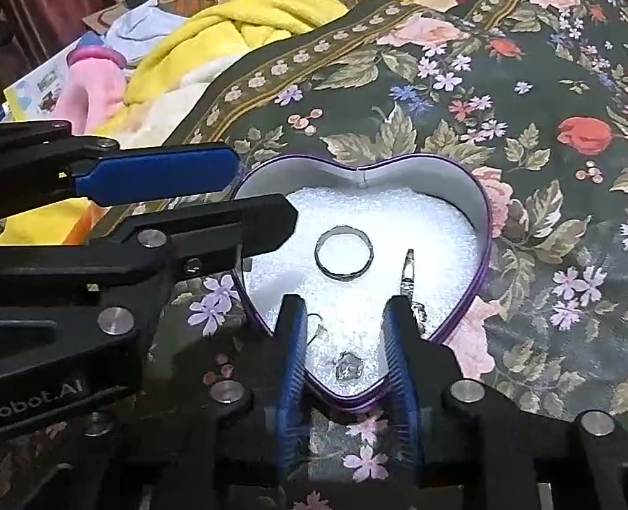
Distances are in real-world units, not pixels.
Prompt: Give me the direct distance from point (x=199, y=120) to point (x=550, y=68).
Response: 21.8 centimetres

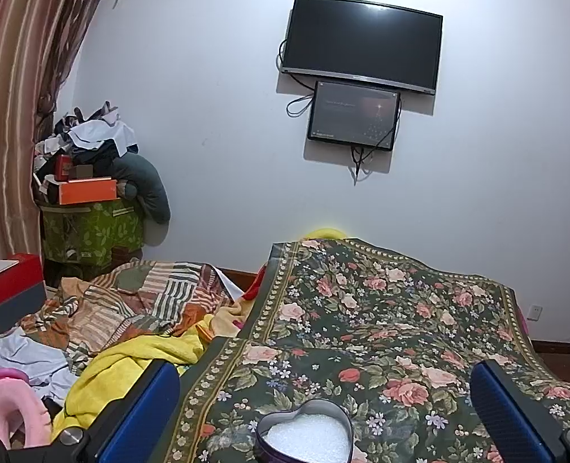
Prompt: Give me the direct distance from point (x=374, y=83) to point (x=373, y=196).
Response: 54.5 centimetres

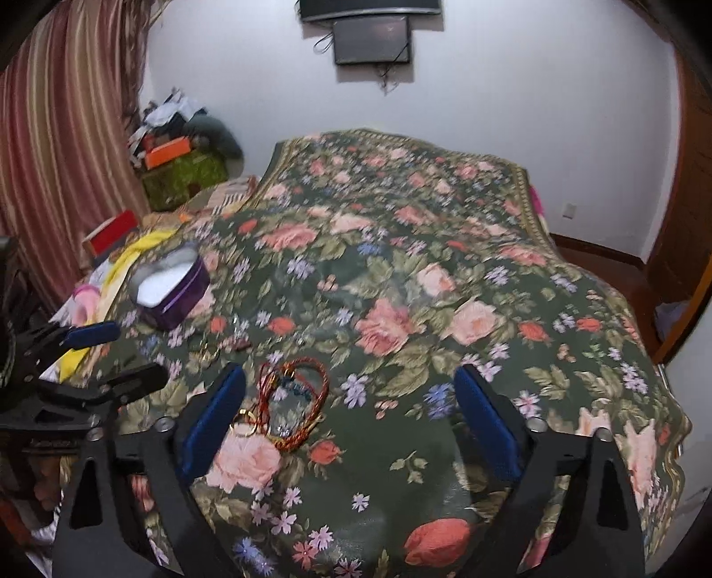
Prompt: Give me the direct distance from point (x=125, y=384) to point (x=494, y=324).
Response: 22.8 centimetres

